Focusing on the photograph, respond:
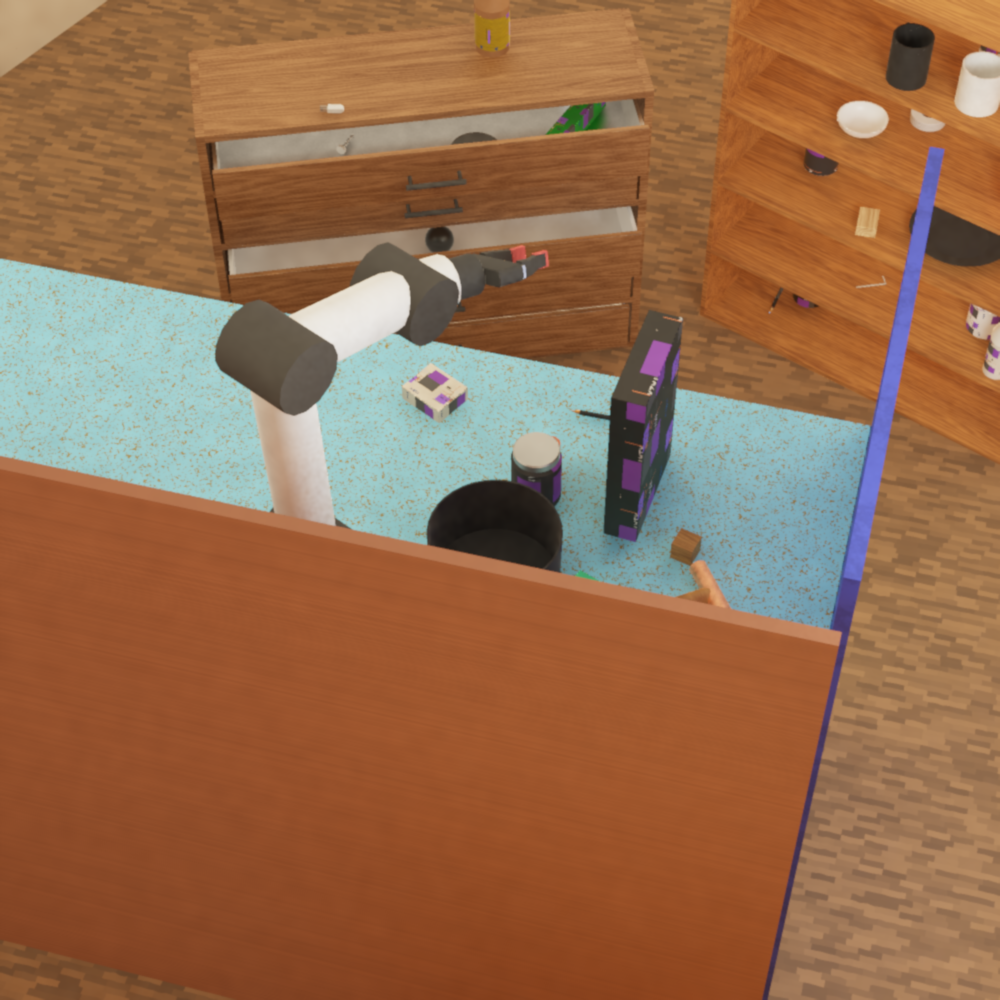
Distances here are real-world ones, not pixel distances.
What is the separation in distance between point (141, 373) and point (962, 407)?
1.91 m

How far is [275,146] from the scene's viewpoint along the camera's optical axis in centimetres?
401.0

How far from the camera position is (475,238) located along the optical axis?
424.5 centimetres

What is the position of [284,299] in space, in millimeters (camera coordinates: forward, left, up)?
(4070, 440, 409)

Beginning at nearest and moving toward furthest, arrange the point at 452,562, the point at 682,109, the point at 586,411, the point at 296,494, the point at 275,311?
the point at 452,562 → the point at 275,311 → the point at 296,494 → the point at 586,411 → the point at 682,109

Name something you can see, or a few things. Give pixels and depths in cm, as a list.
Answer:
- box (434, 393): 320.3 cm

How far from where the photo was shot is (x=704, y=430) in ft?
10.46

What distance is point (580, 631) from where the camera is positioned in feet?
7.74

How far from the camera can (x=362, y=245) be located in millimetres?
4234

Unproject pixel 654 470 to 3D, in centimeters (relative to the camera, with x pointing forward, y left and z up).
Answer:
(303.6, -23.5, 4.5)

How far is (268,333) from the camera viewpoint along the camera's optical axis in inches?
98.07

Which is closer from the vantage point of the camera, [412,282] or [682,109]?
[412,282]

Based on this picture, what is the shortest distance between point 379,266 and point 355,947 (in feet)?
3.67

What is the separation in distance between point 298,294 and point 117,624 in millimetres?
1557

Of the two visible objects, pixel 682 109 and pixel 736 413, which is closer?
pixel 736 413

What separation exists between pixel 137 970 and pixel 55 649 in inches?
38.99

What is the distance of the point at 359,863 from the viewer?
9.711 ft

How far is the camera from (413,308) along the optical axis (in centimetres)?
274.9
